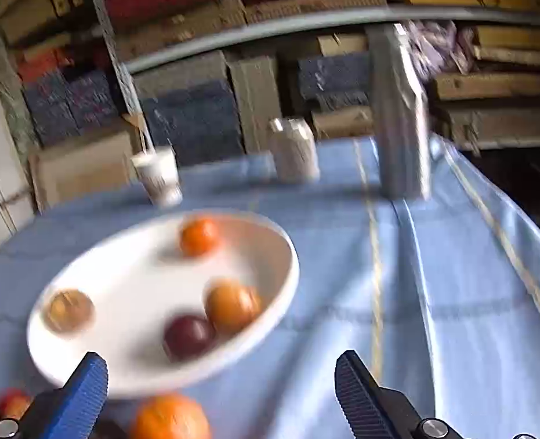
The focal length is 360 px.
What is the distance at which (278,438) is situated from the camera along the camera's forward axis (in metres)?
0.174

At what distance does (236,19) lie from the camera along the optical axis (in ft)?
3.891

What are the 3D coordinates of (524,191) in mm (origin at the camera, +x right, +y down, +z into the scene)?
(1072, -153, 1218)

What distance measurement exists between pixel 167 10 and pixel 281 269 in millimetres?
1221

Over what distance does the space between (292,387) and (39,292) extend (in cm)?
37.1

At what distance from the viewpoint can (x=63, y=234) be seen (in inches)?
22.17

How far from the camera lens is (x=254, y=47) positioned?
1.390 meters

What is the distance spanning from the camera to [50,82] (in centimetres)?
141.5

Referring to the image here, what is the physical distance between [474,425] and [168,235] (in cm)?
36.2

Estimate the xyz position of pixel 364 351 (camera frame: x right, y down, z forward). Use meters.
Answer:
(0.069, 0.090, 0.233)

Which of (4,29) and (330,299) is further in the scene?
(4,29)

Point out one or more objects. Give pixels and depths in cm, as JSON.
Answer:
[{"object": "plate", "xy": [116, 372], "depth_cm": 24.0}]

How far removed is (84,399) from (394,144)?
410 mm

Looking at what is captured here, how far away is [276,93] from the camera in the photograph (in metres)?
1.364

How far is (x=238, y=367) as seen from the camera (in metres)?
0.243

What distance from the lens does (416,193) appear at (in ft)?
1.372

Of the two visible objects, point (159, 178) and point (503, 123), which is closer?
point (159, 178)

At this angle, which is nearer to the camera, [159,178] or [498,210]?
[498,210]
